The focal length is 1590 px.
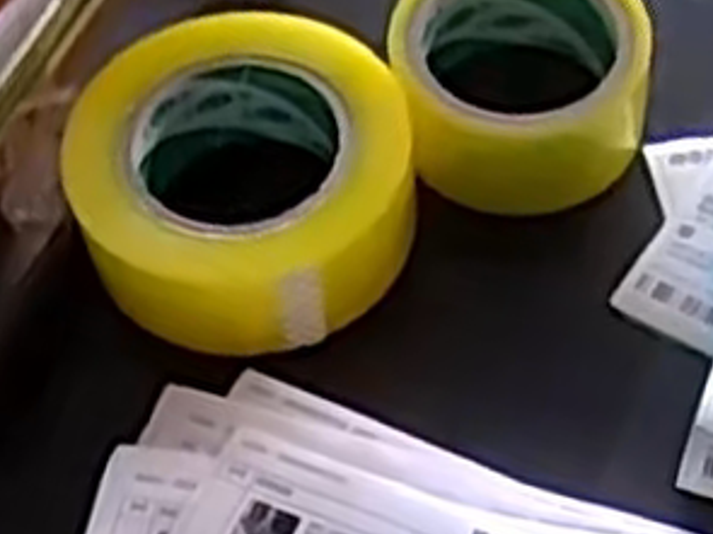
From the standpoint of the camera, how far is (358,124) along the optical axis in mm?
575

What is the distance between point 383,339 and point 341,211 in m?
0.054

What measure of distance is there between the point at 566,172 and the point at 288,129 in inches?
4.39

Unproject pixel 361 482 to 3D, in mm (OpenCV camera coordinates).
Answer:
(2, 73, 537)

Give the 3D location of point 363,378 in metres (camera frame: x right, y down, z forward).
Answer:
(0.003, 0.040, 0.574)

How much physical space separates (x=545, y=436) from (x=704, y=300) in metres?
0.078

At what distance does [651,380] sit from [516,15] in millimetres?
167

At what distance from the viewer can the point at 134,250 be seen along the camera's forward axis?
54.7 cm

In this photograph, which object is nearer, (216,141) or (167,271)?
(167,271)

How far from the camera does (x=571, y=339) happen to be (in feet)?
1.886

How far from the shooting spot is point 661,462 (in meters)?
0.537

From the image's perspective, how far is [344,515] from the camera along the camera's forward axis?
0.528 metres

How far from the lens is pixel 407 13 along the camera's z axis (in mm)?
610

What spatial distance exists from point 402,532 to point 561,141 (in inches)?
6.42

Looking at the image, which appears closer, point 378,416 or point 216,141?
point 378,416

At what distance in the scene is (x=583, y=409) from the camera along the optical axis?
55.7 cm

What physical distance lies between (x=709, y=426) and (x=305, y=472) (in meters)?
0.137

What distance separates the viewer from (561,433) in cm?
55.3

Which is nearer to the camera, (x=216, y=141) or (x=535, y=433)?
(x=535, y=433)

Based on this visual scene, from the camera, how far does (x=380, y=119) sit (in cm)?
57.7

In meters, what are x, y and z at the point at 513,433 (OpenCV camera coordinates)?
(0.055, 0.058, 0.555)
